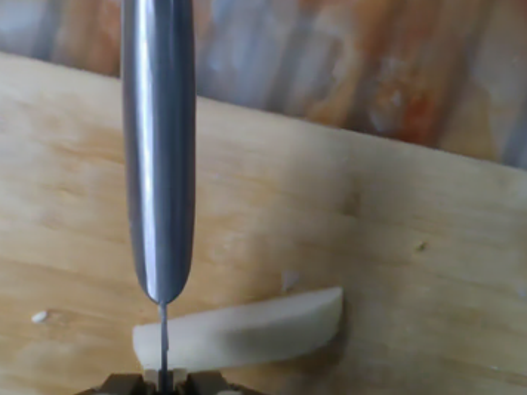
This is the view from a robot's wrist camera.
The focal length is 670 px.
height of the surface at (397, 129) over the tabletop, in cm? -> approx. 0.0 cm
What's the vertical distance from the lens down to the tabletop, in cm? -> approx. 33.9 cm
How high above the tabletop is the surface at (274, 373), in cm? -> approx. 1.7 cm
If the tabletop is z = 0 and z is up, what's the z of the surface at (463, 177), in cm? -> approx. 1.7 cm
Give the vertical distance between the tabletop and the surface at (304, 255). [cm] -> approx. 1.7 cm
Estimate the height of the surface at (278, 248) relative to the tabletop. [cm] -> approx. 1.7 cm
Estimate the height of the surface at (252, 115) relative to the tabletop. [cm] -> approx. 1.6 cm
